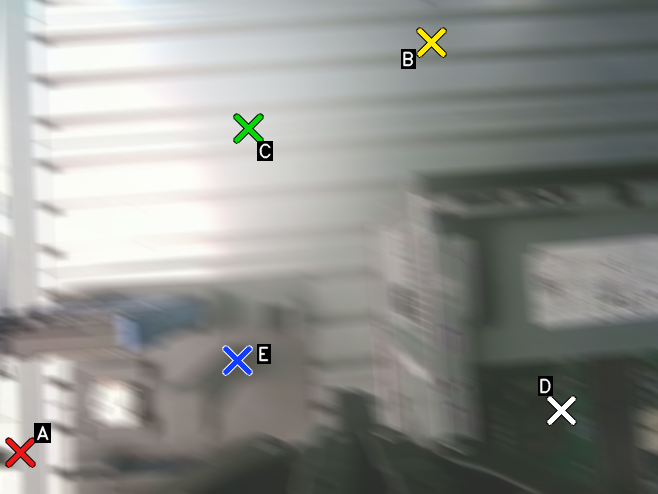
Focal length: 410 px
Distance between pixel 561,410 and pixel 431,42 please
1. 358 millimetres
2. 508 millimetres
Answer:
1.
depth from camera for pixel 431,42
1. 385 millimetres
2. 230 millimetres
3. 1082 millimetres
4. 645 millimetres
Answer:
1.
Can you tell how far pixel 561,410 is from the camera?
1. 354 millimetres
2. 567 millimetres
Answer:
1.
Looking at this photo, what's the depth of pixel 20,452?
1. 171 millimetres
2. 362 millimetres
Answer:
2.
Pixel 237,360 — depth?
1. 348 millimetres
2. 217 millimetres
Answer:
1.
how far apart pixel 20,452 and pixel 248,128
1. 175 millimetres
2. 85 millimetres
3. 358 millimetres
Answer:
3.
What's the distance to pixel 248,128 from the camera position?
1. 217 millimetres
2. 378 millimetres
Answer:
2.
